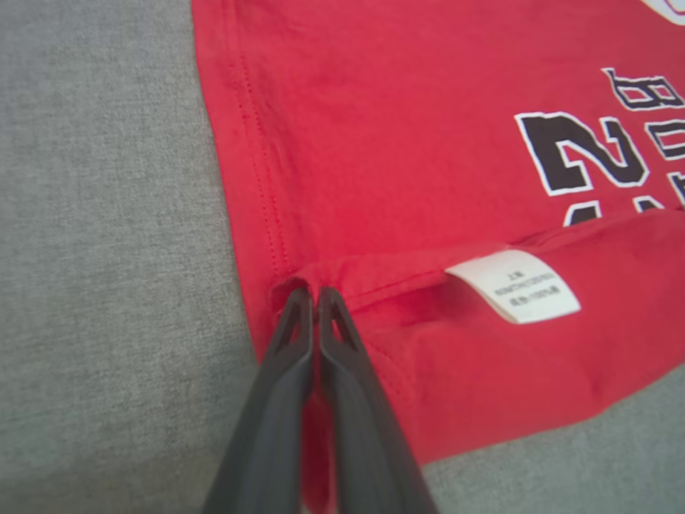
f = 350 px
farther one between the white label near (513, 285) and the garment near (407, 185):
garment
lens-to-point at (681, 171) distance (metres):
0.19
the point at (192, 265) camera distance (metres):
0.11
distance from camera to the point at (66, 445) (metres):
0.08
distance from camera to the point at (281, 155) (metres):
0.12
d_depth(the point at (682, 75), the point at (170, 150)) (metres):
0.11
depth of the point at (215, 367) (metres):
0.10
